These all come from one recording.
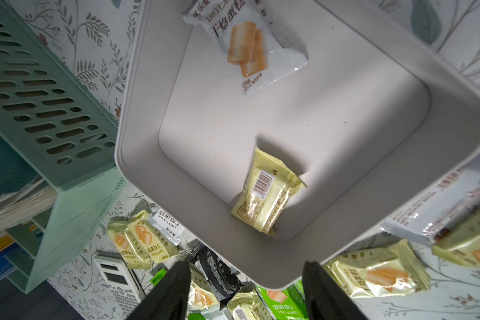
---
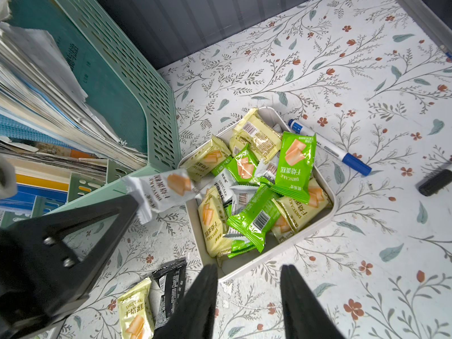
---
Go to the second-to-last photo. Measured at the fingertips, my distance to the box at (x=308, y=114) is 115 mm.
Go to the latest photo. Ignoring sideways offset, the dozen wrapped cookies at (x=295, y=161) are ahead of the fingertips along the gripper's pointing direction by 160 mm.
